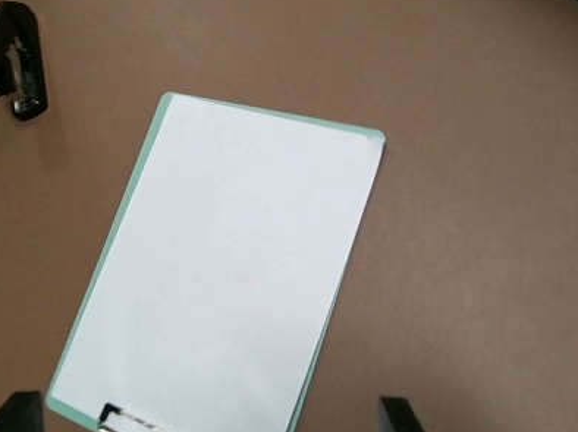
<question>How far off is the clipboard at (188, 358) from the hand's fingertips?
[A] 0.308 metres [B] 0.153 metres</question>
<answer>A</answer>
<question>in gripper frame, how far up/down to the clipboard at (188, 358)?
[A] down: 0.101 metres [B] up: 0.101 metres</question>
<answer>A</answer>
